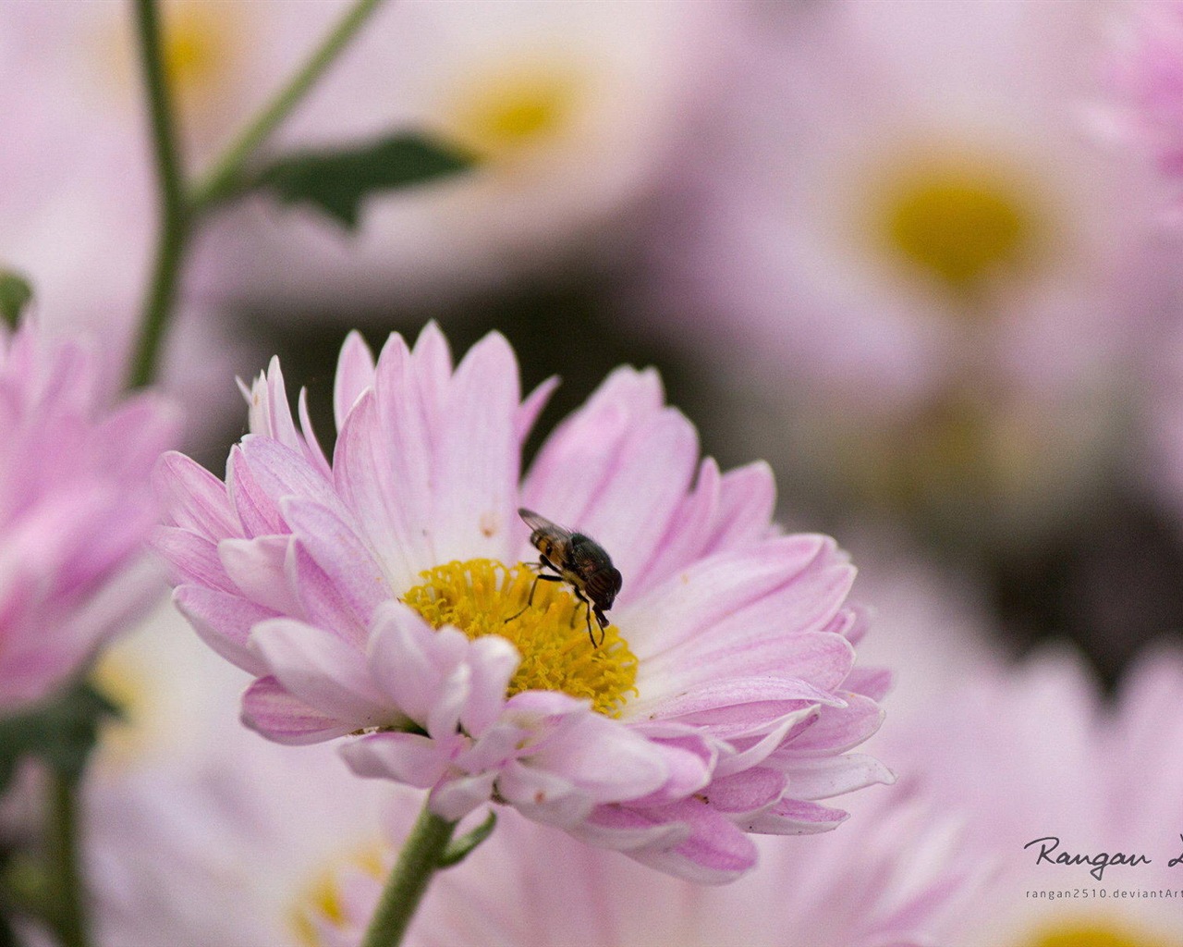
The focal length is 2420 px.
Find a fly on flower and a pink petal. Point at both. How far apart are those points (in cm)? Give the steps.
Fly on flower: at (574, 569), depth ≈ 15.0 cm
Pink petal: at (477, 456), depth ≈ 15.1 cm
Gap in the image plane ≈ 0.9 cm
Depth gap = 15.1 - 15.0 = 0.1 cm
Total distance = √(gap in the image plane² + depth gap²) = √(0.9² + 0.1²) = 0.9 cm
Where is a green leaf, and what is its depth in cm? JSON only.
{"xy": [359, 173], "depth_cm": 20.1}
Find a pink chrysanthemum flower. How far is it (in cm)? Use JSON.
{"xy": [495, 669], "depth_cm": 12.5}
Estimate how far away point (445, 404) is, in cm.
14.7
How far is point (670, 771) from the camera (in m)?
0.126
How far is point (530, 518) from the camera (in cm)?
15.2
